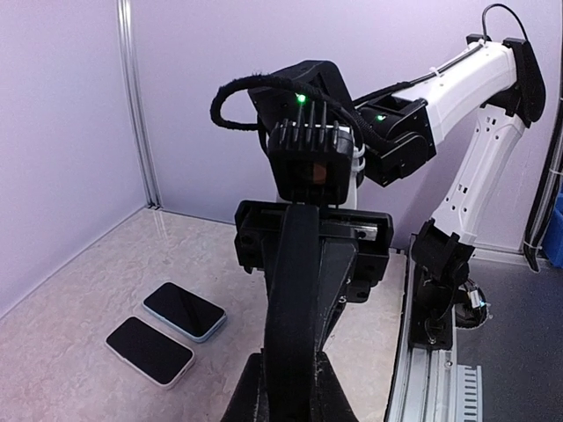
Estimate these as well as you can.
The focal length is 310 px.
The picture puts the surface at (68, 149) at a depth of 60.0 centimeters.
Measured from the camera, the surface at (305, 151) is 12.5 centimeters away.
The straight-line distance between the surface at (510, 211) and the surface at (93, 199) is 98.4 centimeters.
